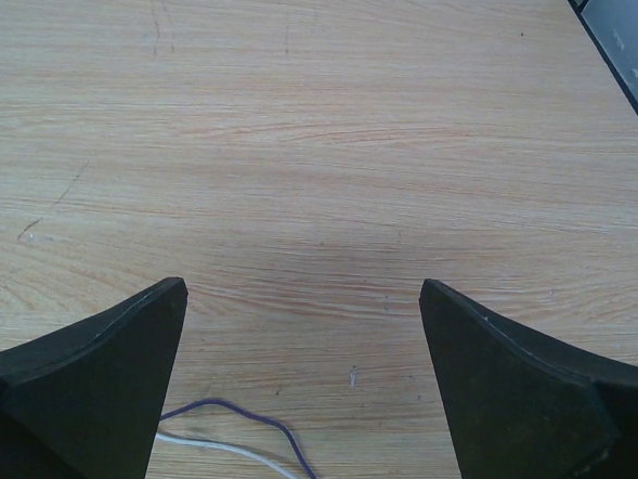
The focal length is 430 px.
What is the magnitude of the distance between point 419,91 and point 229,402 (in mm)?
252

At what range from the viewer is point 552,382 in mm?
72

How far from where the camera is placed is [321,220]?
25.0 centimetres

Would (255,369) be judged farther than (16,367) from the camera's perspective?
Yes

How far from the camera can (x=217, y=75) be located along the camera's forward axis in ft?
1.019

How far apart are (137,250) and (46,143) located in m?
0.105

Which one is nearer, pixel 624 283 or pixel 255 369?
pixel 255 369

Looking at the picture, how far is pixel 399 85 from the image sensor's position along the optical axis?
0.320 metres

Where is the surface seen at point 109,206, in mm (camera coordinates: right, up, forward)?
(-121, 19, 244)

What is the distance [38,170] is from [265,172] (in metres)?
0.137

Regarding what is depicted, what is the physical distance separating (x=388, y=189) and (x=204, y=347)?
0.143 m

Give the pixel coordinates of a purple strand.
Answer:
(237,408)

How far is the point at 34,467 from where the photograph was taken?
0.070 metres

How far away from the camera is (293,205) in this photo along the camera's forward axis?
0.254 m

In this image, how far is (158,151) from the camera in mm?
268

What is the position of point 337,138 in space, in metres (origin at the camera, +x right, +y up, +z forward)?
(0.012, 0.068, 0.286)

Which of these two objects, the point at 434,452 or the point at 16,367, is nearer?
the point at 16,367

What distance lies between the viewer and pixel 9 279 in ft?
0.710
